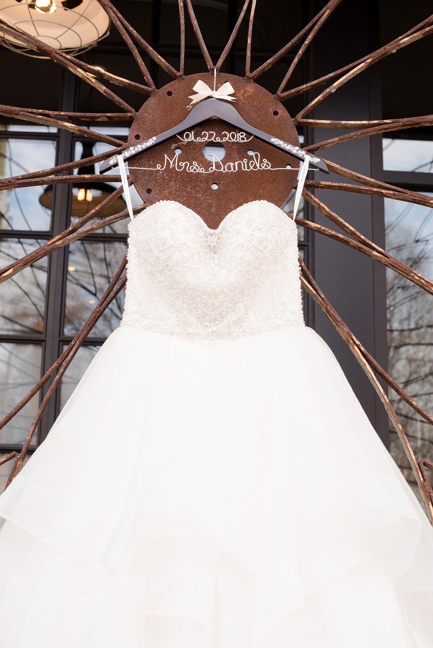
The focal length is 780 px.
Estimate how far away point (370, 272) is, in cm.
202.9
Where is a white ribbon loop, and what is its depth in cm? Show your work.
Position in the image: (125, 185)
Opposite edges: (119, 155), (132, 220)
Span in pixels = √((132 − 119)² + (220 − 155)²) = 66 px
Physical span ≈ 12.8 cm
Distance from the camera = focal length × physical span / span in pixels = 780 × 12.8 / 66 = 151.3 cm
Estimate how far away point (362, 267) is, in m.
2.036
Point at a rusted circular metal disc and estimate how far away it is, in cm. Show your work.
Position in the image: (194, 159)
Opposite edges: (128, 144), (298, 160)
Span in pixels = √((298 − 128)² + (160 − 144)²) = 171 px
Physical span ≈ 33.8 cm
Distance from the camera = focal length × physical span / span in pixels = 780 × 33.8 / 171 = 154.2 cm
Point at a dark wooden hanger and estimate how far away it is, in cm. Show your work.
Position in the image: (225, 116)
Opposite edges: (105, 160), (325, 163)
Span in pixels = √((325 − 105)² + (163 − 160)²) = 220 px
Physical span ≈ 42.8 cm
Distance from the camera = focal length × physical span / span in pixels = 780 × 42.8 / 220 = 151.7 cm
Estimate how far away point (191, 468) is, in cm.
124.5
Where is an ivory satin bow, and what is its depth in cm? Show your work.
Position in the image: (210, 93)
Opposite edges: (188, 98), (234, 90)
Span in pixels = √((234 − 188)² + (98 − 90)²) = 47 px
Physical span ≈ 9.2 cm
Distance from the camera = focal length × physical span / span in pixels = 780 × 9.2 / 47 = 152.7 cm
